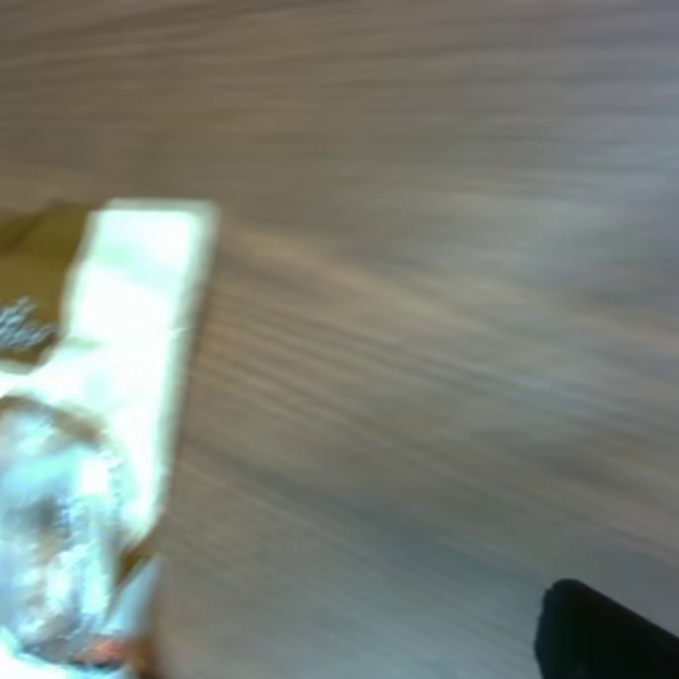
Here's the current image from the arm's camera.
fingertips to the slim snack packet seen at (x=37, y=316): 166mm.
